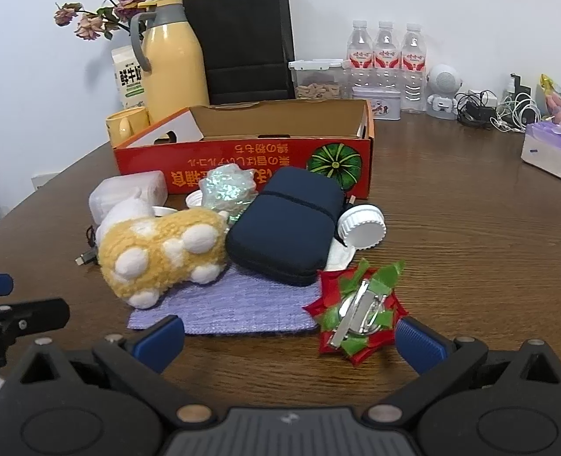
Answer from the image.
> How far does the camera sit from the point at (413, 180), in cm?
Looks like 39 centimetres.
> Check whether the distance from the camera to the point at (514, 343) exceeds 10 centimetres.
Yes.
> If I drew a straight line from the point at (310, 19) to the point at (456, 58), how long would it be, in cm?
Roughly 37 centimetres.
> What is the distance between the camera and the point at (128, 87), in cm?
About 68 centimetres from the camera.
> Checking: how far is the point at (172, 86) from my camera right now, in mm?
It's 594 millimetres away.
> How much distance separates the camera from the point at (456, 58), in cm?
64 centimetres from the camera.
